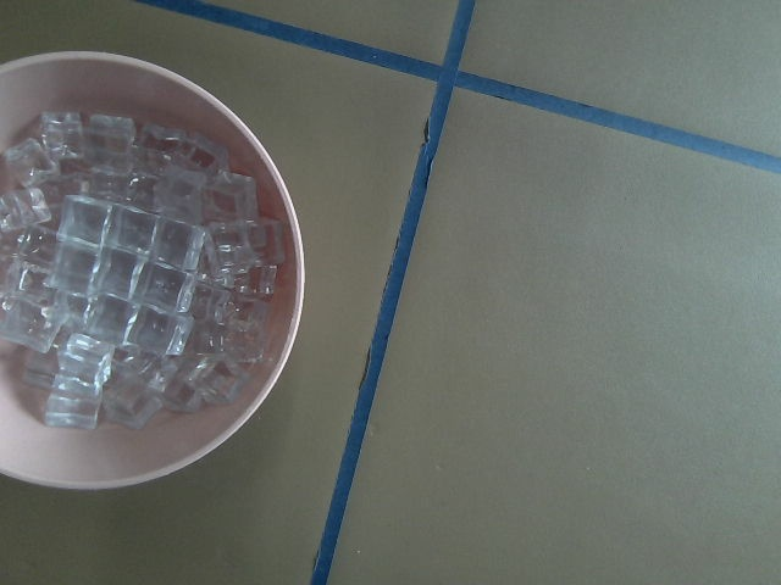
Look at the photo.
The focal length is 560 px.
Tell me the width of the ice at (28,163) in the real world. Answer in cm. about 2.1 centimeters
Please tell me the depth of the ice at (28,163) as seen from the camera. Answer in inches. about 11.8 inches
